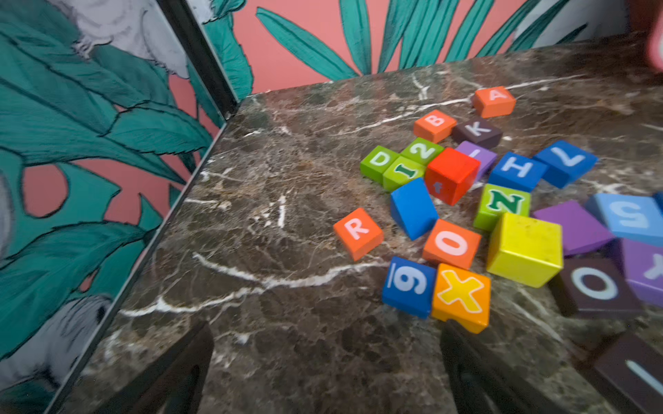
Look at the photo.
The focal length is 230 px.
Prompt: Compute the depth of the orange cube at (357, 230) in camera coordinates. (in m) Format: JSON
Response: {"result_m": 0.19}

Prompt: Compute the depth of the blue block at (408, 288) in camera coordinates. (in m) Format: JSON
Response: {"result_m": 0.15}

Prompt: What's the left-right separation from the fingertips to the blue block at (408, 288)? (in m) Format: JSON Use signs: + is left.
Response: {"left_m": -0.05}

